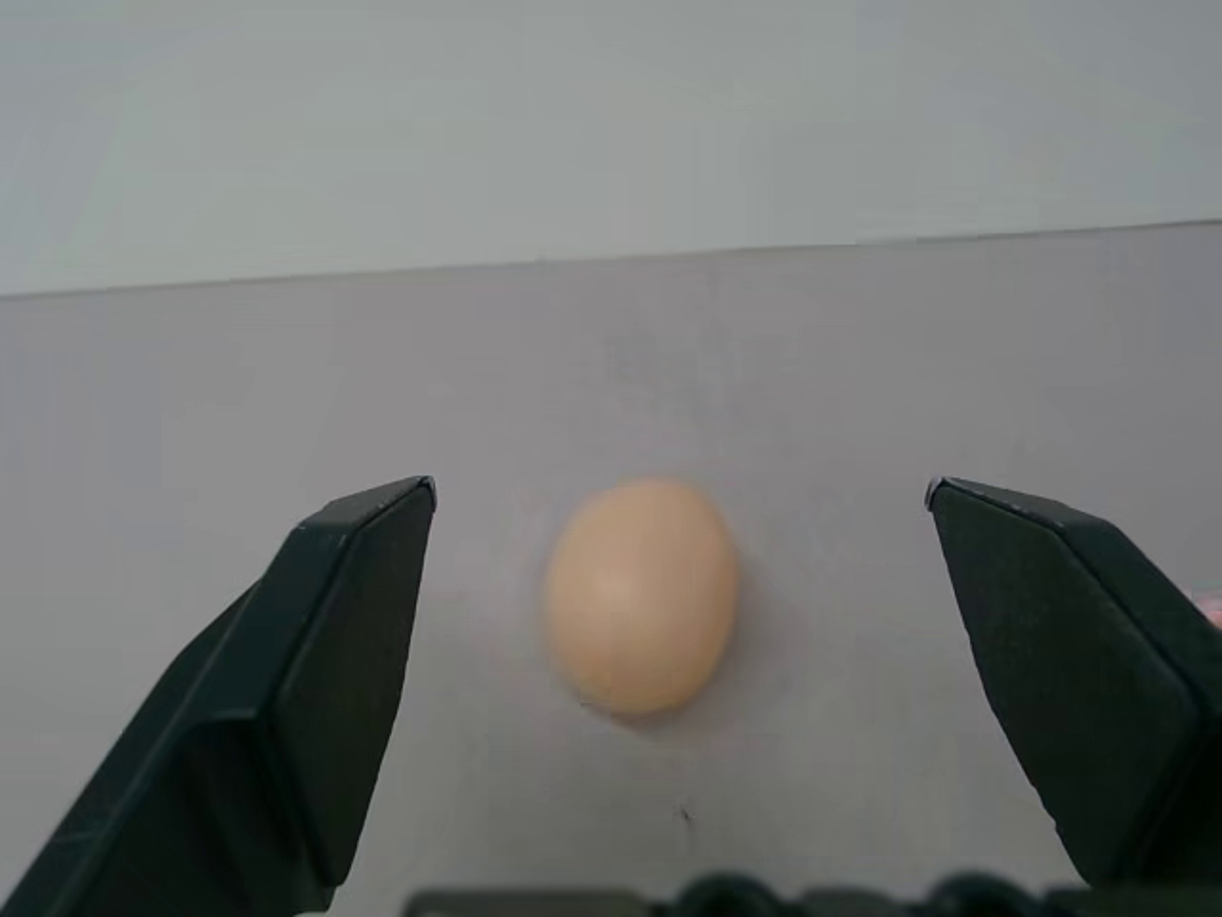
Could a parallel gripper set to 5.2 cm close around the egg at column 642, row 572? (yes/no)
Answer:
Yes.
